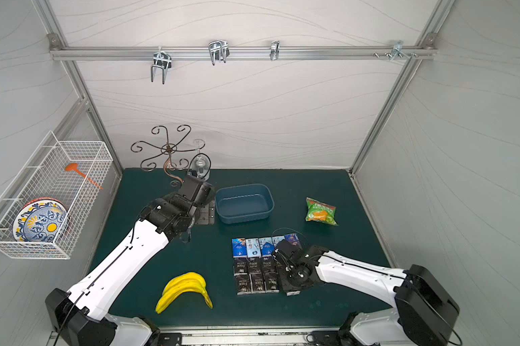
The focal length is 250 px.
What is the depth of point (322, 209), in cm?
102.4
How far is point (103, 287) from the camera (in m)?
0.414
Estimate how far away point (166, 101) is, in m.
0.985
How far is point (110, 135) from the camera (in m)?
1.098
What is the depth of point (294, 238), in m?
0.964
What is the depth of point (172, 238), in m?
0.507
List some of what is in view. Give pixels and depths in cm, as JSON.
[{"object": "tilted black Face pack", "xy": [258, 280], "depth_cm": 86.3}, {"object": "dark blue tissue pack", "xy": [238, 245], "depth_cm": 94.4}, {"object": "black Face pack in box", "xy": [270, 279], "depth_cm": 86.5}, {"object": "teal storage box", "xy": [239, 204], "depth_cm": 110.5}, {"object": "black tissue pack on edge", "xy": [243, 282], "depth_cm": 85.6}, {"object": "yellow banana bunch", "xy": [187, 282], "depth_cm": 81.7}]
